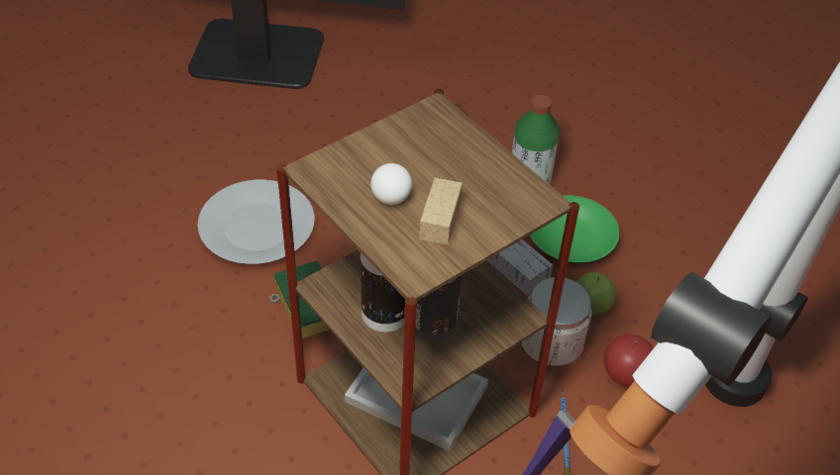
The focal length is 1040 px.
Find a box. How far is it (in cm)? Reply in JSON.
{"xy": [441, 211], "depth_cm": 104.7}
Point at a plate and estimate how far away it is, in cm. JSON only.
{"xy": [253, 222], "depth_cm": 160.6}
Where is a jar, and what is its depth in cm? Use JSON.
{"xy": [567, 322], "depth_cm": 137.8}
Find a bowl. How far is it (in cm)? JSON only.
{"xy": [587, 236], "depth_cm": 160.9}
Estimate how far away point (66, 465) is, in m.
1.320
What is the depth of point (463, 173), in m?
1.124
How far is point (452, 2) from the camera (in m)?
2.018
